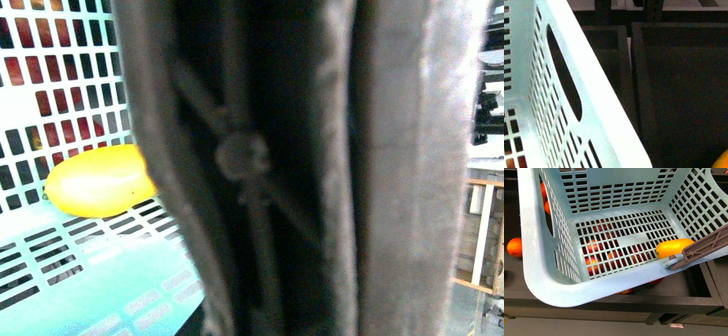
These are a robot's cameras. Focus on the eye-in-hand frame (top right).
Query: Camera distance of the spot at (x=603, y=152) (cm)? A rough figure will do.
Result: 17 cm
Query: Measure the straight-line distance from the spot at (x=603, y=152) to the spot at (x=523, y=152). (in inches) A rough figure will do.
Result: 8 in
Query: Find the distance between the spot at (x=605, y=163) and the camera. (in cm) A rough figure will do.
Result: 17 cm
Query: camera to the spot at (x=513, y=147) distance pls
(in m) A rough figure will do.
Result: 0.34 m
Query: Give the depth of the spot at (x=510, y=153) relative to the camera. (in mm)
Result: 332 mm
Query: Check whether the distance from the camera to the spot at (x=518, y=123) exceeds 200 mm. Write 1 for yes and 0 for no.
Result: 1
